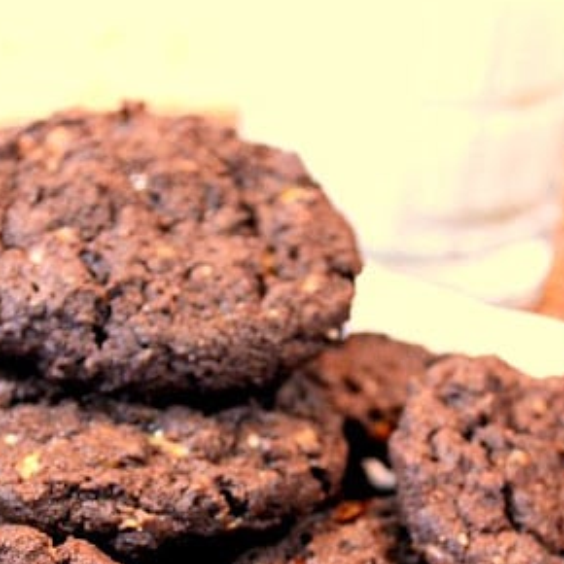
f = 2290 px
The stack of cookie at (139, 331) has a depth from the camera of 38.5 cm.
